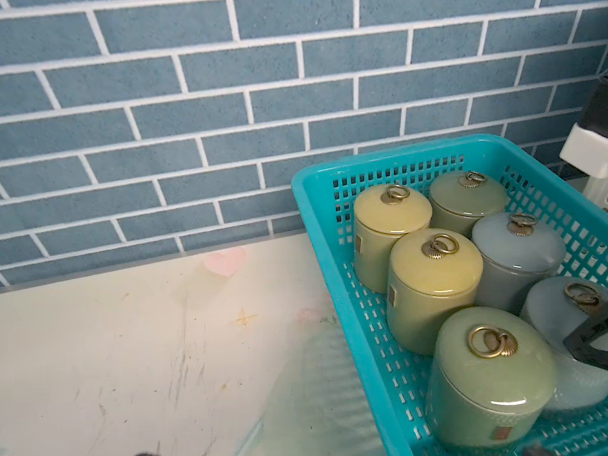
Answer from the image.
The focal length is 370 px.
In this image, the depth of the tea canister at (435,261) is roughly 32 cm.
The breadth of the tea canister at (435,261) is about 7 cm.
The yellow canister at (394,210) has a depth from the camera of 37 cm.
